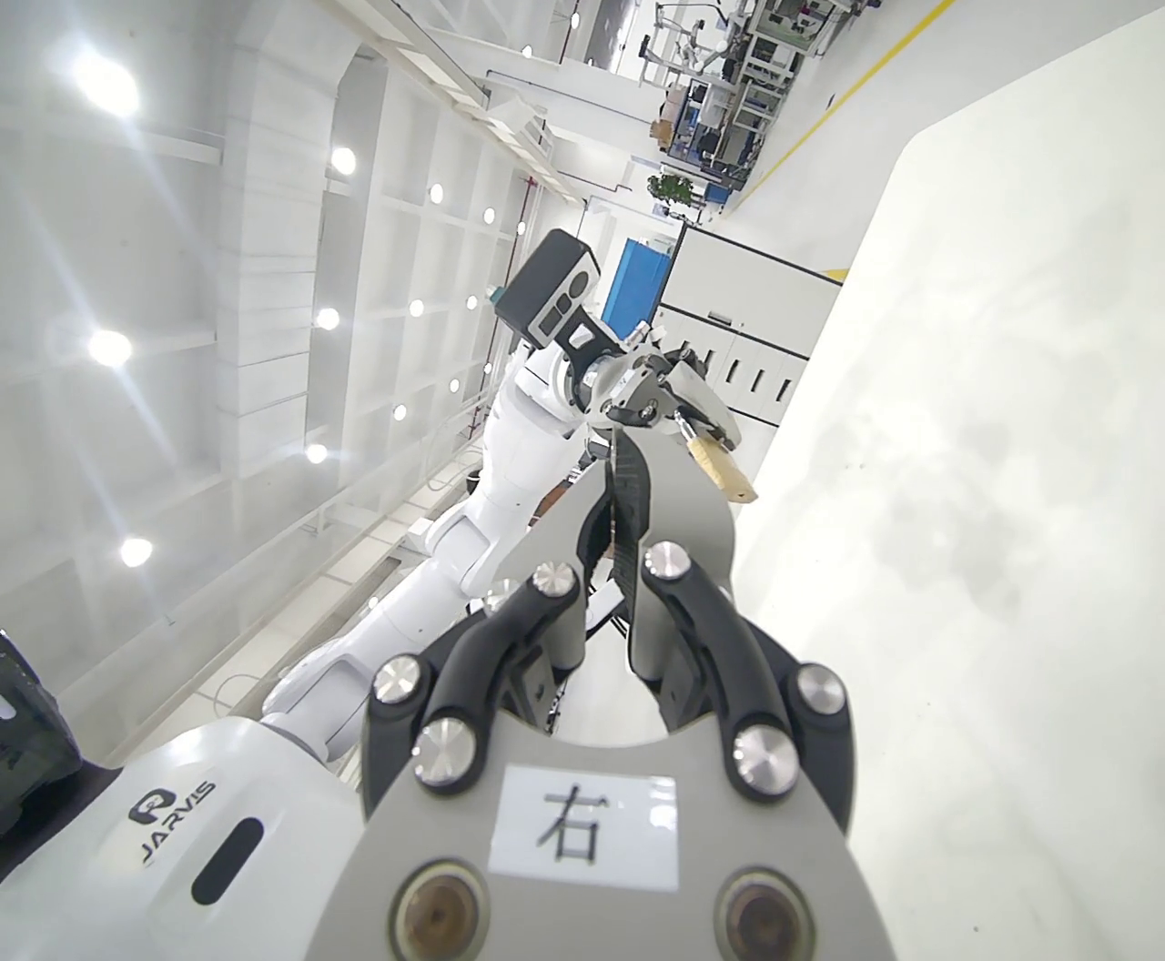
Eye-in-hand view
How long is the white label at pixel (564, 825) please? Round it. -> 2 centimeters
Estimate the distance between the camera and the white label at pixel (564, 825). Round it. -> 5 centimeters
